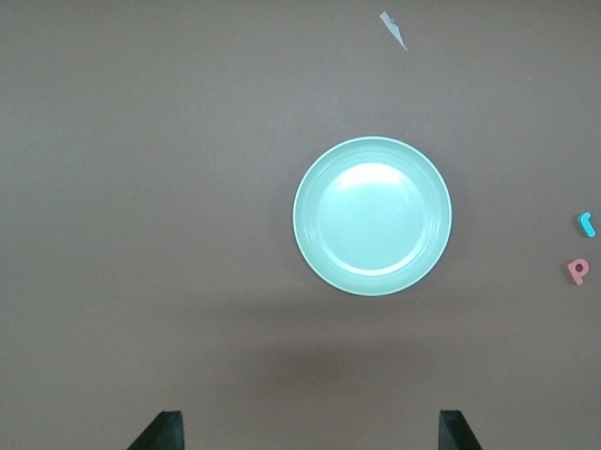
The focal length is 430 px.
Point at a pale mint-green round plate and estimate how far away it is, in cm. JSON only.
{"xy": [372, 203], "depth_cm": 55.8}
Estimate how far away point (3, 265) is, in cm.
57.4
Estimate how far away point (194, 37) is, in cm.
53.7
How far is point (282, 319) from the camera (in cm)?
58.3
